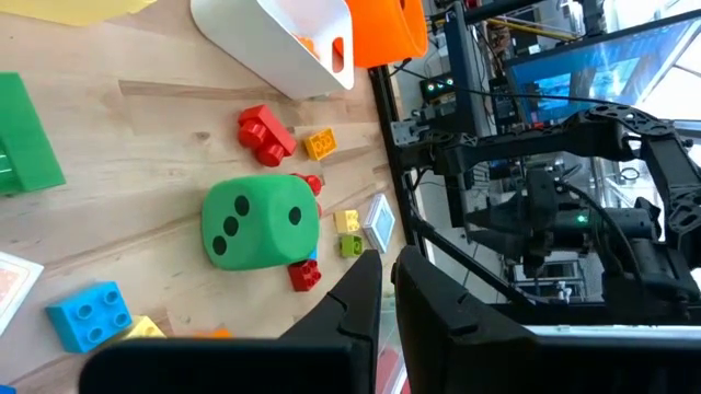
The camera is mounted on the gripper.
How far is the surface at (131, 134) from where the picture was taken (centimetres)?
27.5
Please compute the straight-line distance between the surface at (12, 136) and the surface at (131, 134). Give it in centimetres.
9.0
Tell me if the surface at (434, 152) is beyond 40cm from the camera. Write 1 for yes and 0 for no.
1
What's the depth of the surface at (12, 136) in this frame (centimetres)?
18.7
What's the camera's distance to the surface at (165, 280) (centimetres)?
28.1
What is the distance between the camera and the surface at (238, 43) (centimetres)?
36.0
